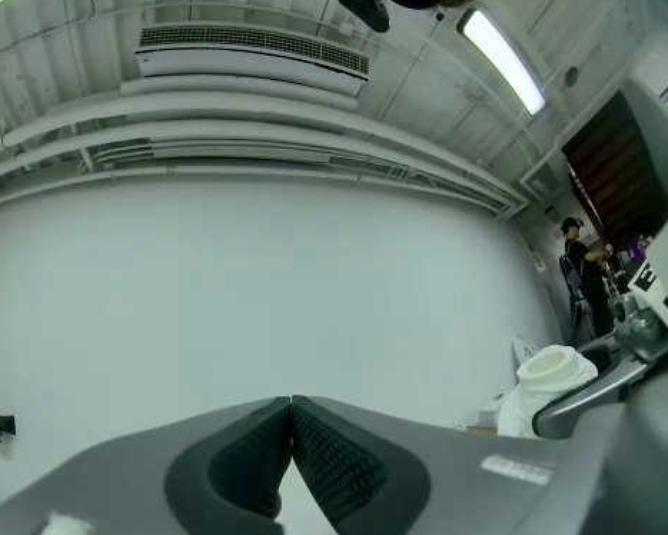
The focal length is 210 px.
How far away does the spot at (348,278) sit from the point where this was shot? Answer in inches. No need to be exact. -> ~50 inches
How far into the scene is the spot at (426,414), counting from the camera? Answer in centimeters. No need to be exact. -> ~108 centimeters
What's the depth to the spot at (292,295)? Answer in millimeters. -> ~1070 millimeters
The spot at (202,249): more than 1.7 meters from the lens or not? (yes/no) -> no
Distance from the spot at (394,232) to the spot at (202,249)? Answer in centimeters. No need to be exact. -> ~132 centimeters
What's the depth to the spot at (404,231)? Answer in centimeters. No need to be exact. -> ~172 centimeters
